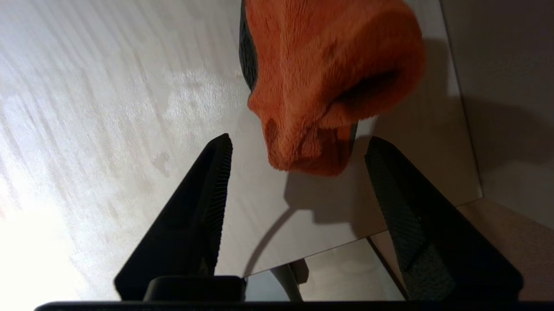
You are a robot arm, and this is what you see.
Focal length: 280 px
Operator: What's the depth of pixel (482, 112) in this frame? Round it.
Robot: 19 cm
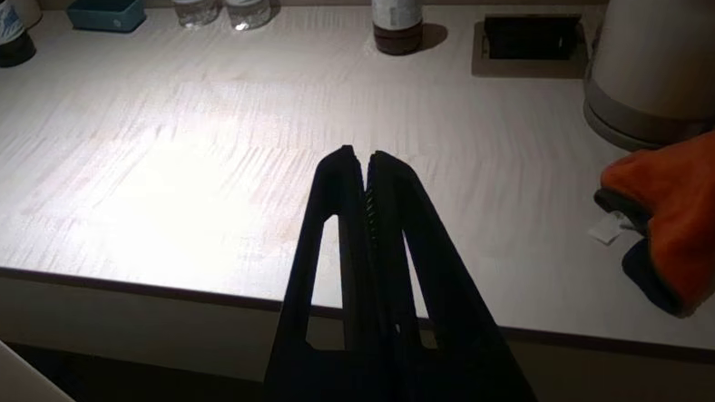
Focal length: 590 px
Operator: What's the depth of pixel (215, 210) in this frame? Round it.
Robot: 60 cm
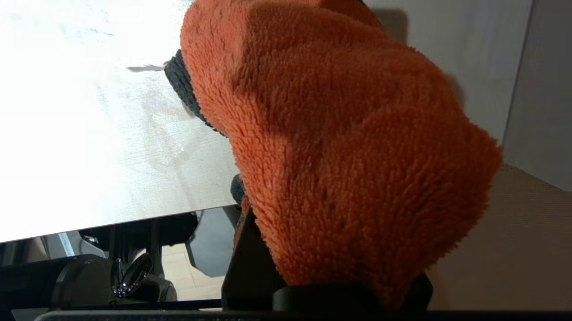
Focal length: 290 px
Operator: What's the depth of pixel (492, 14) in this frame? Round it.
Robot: 19 cm
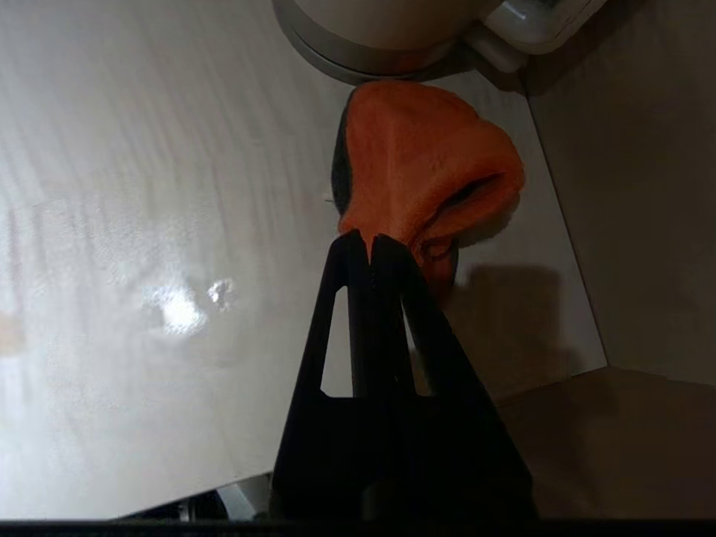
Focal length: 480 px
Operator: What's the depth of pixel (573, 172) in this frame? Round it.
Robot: 30 cm
